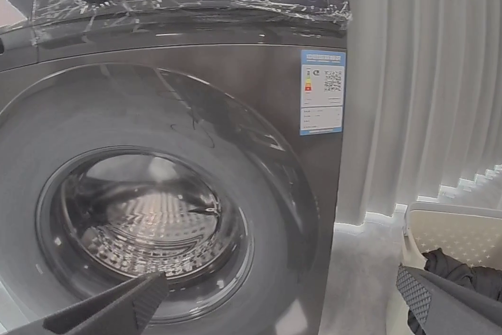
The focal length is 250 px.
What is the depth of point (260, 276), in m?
0.338
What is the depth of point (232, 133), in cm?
26.0
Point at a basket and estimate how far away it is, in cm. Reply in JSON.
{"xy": [481, 237], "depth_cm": 56.4}
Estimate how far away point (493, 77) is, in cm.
117.6
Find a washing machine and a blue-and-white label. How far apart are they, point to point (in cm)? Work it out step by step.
Washing machine: at (139, 108), depth ≈ 22.3 cm
Blue-and-white label: at (322, 67), depth ≈ 30.3 cm
Offset in the image plane ≈ 20.4 cm
Depth offset = 30.3 − 22.3 = 8.0 cm
Distance = √(offset in the image plane² + depth offset²) = √(20.4² + 8.0²) = 21.9 cm
